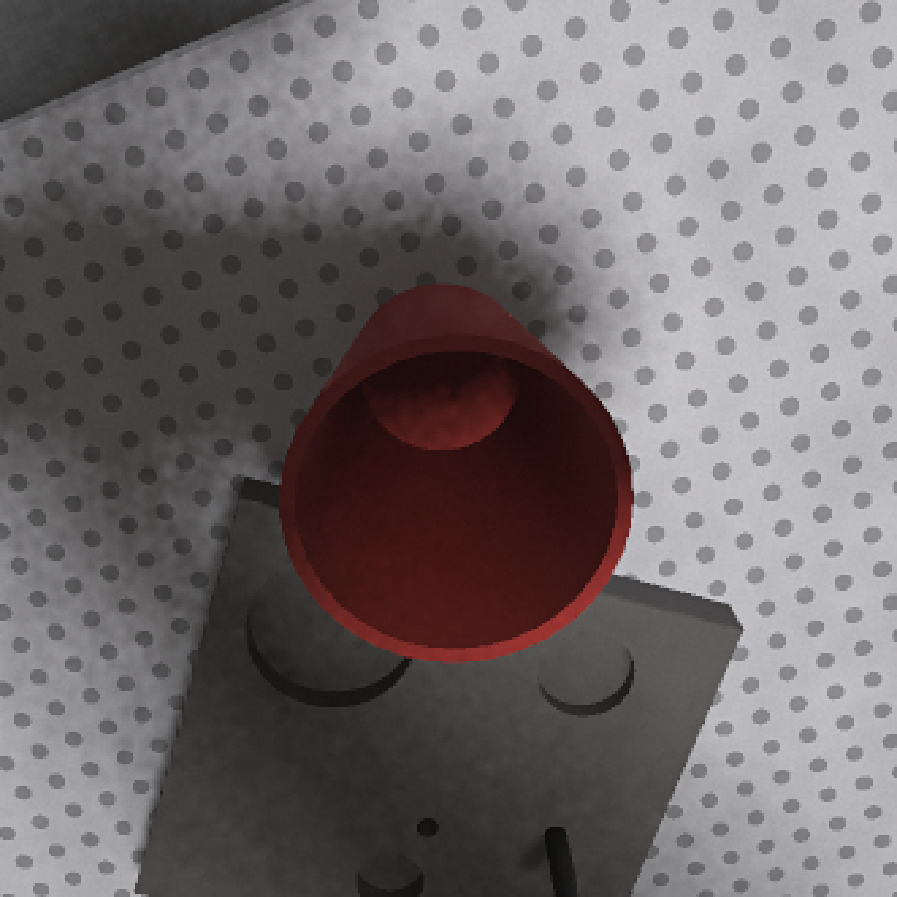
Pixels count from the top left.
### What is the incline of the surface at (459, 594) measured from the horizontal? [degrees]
83

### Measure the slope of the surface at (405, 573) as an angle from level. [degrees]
83

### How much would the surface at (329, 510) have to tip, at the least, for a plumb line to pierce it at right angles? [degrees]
83

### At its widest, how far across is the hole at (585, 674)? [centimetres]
2.6

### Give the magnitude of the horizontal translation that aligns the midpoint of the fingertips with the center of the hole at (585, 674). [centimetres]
11.0

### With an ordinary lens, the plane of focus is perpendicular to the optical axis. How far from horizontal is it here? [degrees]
20

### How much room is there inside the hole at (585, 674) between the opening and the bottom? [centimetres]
0.6

